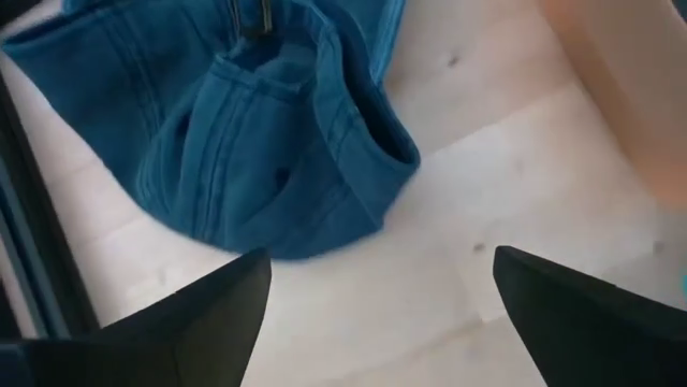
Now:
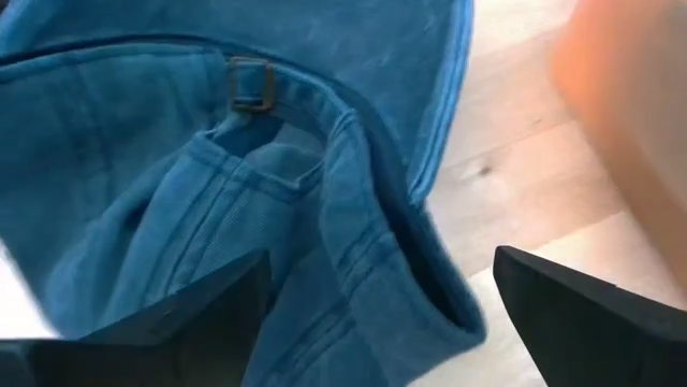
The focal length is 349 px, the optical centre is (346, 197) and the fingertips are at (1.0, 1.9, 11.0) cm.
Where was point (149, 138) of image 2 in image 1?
[182, 64]
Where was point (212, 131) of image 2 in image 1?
[228, 53]
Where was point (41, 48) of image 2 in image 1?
[95, 3]
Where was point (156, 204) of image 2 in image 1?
[196, 113]
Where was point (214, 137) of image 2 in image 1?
[230, 57]
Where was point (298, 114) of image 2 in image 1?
[295, 31]
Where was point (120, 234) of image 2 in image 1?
[176, 139]
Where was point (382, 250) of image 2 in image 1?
[350, 118]
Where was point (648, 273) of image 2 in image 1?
[590, 132]
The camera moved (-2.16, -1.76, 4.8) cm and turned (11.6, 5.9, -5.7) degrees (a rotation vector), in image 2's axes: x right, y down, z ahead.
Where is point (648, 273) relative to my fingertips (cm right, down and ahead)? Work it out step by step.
Match in image 1: (590, 132)
Lens distortion: small
Corrected for the turn = (590, 132) rotated by (-11.6, -5.9, 5.7) degrees = (539, 226)
Shift in x = 539 − 648 = -109 px
Pixels from centre = 539 − 346 = 193 px
Depth = (focal length × move right − pixels from centre × move ahead) / shift = (349 × (-2.16) − 193 × 4.8) / (-109) = (-753.84 − 926.4) / (-109) = -1680.24 / (-109) = 15.4 cm
Right of the camera ≈ 13.5 cm
Down from the camera ≈ 3.4 cm
Offset = (right, down, depth) − fingertips = (13.5, 3.4, 15.4) − (1.0, 1.9, 11.0) = (12.5, 1.5, 4.4) cm
Would closing now pinch that exact spot? no
